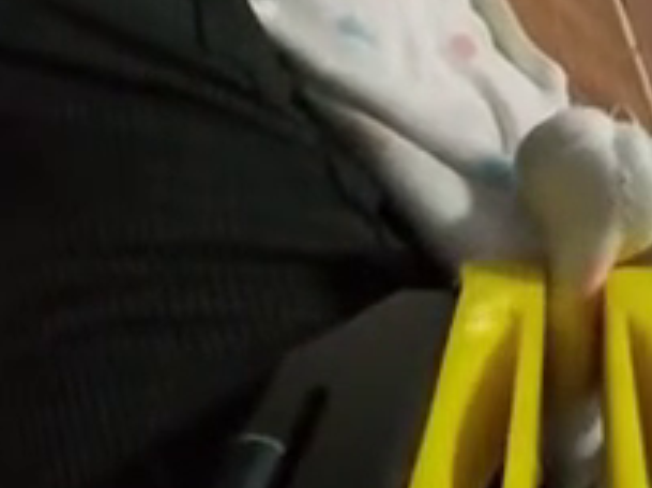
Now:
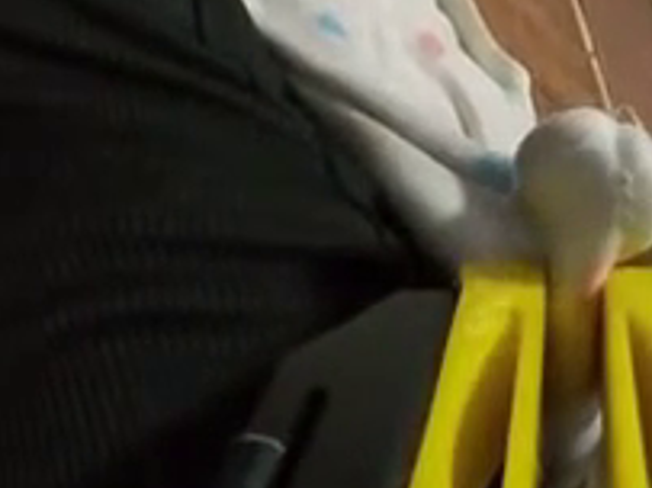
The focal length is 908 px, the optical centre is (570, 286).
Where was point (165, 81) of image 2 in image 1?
[166, 89]
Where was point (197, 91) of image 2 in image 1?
[198, 98]
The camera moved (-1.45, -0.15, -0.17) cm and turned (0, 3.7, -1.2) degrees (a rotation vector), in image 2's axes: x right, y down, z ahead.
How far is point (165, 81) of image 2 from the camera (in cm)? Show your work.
Match in image 1: (166, 89)
Lens distortion: too large to triangulate
Depth by eye ≈ 20.6 cm
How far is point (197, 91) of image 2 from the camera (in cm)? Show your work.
Match in image 1: (198, 98)
Lens distortion: too large to triangulate
Depth by eye ≈ 21.1 cm
